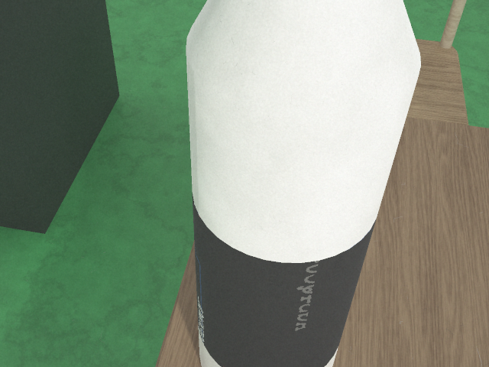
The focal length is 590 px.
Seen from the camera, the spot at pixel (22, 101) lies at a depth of 1336 millimetres.
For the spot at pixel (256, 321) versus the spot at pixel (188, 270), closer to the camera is the spot at pixel (256, 321).
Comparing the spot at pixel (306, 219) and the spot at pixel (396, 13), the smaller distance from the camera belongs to the spot at pixel (396, 13).
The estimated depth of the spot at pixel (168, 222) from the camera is 1611 millimetres.
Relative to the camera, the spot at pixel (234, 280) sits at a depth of 269 millimetres.
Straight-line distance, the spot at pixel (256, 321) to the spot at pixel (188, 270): 155 millimetres.
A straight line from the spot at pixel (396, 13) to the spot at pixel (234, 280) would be 136 millimetres long.
